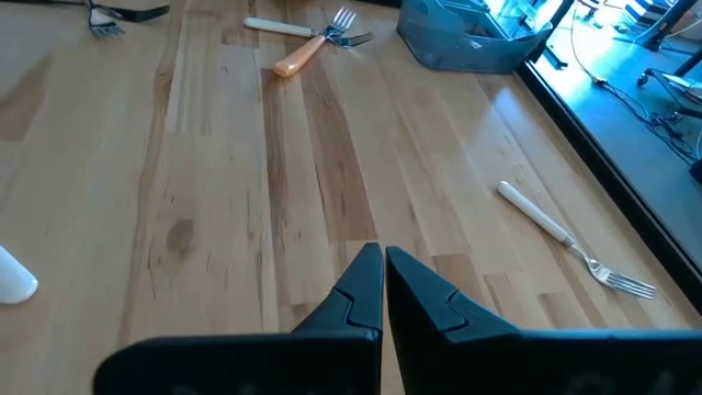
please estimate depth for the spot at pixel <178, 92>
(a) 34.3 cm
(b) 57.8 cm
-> (a)
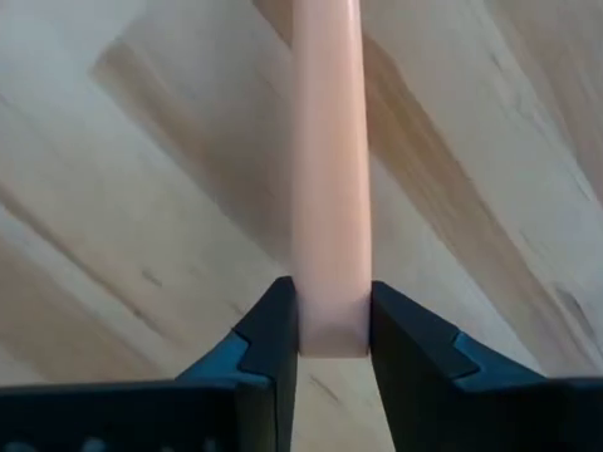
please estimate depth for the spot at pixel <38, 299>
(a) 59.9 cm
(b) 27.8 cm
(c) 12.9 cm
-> (c)
